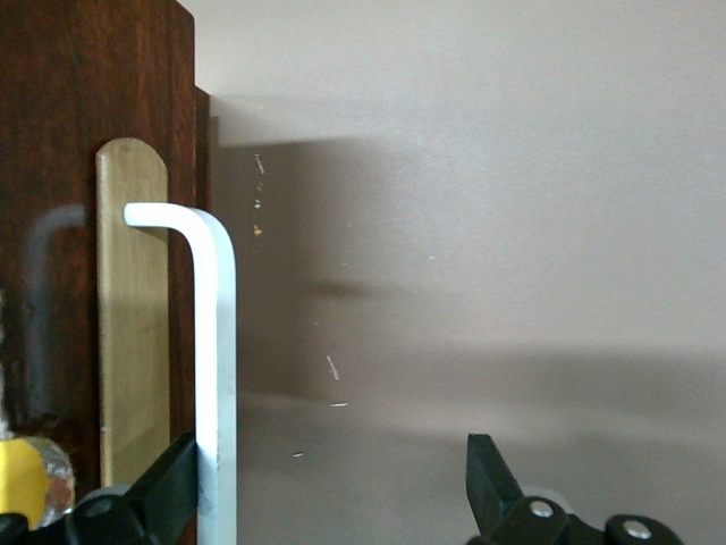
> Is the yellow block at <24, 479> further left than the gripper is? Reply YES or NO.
YES.
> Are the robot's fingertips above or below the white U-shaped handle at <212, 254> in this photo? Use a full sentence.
The robot's fingertips appear below the white U-shaped handle at <212, 254> in the photo.
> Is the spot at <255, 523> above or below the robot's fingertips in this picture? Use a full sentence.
The spot at <255, 523> appears below the robot's fingertips in the picture.
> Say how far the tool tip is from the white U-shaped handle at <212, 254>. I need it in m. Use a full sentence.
From the end effector fingertips to the white U-shaped handle at <212, 254> it is 0.084 metres.
